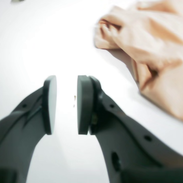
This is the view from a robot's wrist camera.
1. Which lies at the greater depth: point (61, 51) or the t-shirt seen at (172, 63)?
point (61, 51)
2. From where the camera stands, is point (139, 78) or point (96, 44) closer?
point (139, 78)
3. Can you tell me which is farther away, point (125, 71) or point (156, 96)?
point (125, 71)
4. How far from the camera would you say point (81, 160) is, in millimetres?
178
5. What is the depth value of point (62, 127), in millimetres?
202
